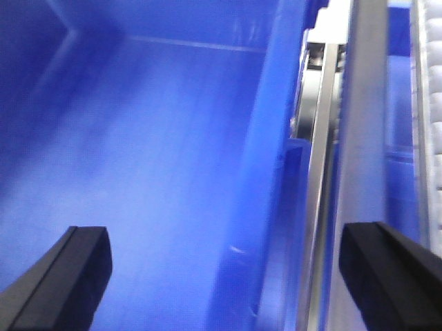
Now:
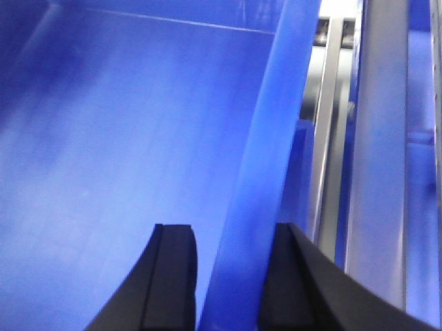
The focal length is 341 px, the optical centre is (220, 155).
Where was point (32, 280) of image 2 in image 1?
hidden
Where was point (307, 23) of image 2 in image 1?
[293, 52]
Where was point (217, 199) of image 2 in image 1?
[216, 206]
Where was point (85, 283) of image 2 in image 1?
hidden
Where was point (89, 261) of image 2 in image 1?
hidden
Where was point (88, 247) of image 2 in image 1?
hidden
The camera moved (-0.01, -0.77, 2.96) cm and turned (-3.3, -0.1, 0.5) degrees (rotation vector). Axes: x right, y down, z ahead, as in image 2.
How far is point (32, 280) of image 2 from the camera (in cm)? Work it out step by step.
Same point in image 1: hidden, so can't triangulate
Depth by eye ≈ 25.3 cm
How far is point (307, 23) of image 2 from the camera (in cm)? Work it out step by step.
Same point in image 1: (293, 52)
Lens distortion: small
Corrected for the turn = (293, 52) rotated by (3.3, 0.1, -0.5) degrees = (294, 29)
Disparity in x = 294 - 307 = -13 px
Pixels from centre = 294 - 220 = 74 px
Depth = (focal length × move right - pixels from centre × move ahead) / disparity = (341 × (-0.01) - 74 × 2.96) / (-13) = (-3.41 - 219.04) / (-13) = -222.45 / (-13) = 17.1 cm
